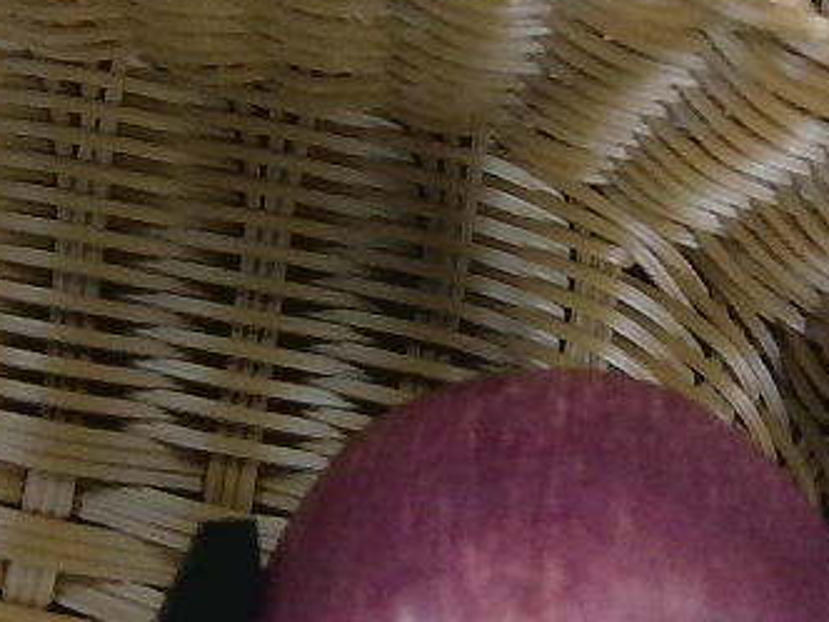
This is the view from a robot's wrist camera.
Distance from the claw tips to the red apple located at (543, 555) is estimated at 4.0 cm.
